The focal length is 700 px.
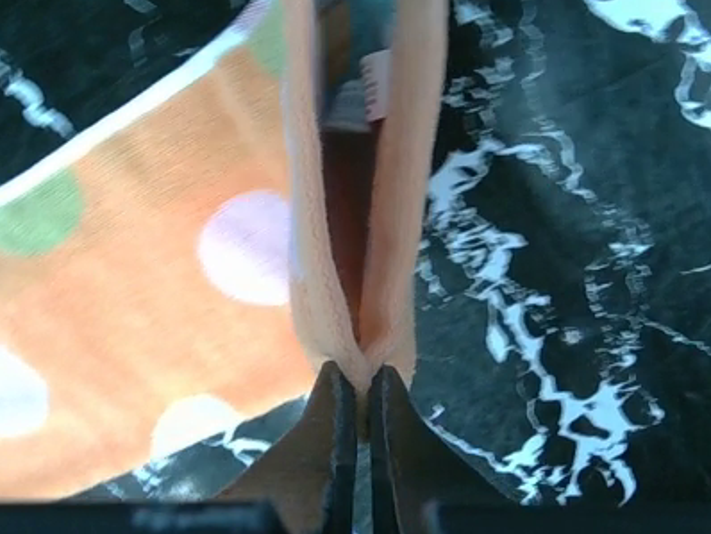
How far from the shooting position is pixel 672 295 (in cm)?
25.8

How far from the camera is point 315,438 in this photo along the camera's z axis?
0.10 meters

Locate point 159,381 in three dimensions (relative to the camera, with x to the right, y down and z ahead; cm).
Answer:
(-8.0, 4.7, 28.9)

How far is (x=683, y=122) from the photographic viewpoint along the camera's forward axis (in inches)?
9.27

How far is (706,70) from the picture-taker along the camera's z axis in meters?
0.23

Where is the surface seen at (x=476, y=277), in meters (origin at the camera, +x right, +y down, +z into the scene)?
(0.046, 0.004, 0.263)

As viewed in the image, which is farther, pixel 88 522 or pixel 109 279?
pixel 109 279

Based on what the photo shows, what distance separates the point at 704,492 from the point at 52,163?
292 mm

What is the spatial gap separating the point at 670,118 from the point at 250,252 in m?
0.15

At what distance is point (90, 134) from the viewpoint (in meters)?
0.25

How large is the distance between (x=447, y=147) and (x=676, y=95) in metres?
0.08

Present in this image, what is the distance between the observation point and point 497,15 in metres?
0.23

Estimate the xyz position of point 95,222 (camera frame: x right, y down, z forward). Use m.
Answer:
(-0.096, -0.016, 0.260)

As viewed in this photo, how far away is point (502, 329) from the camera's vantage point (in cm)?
27.0

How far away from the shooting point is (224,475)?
12.18 inches

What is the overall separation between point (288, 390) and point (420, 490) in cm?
20.8

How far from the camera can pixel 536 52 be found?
232 mm

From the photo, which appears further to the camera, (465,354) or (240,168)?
(465,354)

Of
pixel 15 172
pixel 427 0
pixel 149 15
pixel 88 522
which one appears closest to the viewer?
pixel 88 522

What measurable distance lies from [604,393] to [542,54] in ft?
0.44

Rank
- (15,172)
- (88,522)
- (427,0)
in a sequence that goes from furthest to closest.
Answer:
(15,172) > (427,0) > (88,522)

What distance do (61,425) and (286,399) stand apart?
10.3cm

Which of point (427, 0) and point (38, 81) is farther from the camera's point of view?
point (38, 81)
